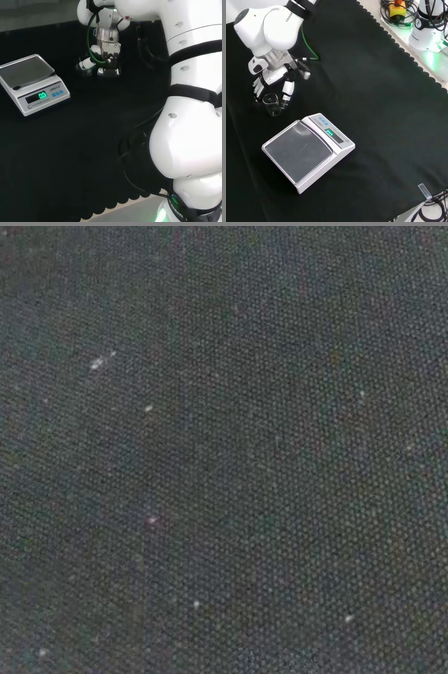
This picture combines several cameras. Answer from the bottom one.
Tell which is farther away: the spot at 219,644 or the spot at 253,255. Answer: the spot at 253,255
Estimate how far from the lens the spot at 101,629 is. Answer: 11.4 cm
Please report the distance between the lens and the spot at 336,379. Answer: 12.6 cm
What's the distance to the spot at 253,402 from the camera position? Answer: 12.8 cm
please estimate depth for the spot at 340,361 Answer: 12.7 cm
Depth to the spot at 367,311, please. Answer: 13.1 cm
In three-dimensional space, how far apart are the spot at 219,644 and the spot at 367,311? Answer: 5.7 cm
